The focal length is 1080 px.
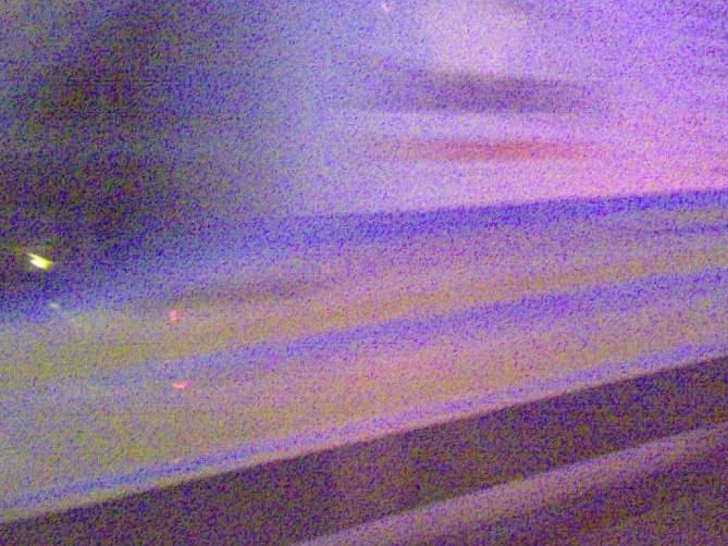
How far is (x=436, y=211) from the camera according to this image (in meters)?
3.29

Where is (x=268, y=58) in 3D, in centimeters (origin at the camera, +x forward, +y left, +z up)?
(287, 26, 56)

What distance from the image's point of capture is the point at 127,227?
9.67ft

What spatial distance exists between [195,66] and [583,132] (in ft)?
4.94

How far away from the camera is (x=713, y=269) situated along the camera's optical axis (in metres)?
4.14

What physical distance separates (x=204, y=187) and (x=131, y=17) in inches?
18.7

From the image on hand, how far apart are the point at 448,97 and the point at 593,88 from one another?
26.4 inches

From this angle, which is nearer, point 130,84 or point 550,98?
point 130,84

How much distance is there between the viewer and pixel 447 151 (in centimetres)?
332

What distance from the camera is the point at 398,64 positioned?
3.19 m

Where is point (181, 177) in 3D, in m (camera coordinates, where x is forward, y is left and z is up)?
(2.66, 0.45, 0.23)

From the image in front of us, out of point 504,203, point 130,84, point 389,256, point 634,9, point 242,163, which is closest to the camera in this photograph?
point 130,84

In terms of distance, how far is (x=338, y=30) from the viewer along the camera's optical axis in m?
3.07

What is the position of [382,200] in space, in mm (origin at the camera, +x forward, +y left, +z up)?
(3180, -53, 207)

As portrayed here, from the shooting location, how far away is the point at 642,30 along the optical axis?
3864 mm

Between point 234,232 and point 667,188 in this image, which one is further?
point 667,188

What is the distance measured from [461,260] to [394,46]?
66 centimetres

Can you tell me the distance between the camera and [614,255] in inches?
147

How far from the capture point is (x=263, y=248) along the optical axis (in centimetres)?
289

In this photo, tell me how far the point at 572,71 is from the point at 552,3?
23 centimetres

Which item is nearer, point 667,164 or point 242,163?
point 242,163

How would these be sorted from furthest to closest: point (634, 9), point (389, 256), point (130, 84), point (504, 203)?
point (634, 9) → point (504, 203) → point (389, 256) → point (130, 84)

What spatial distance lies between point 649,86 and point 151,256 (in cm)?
204
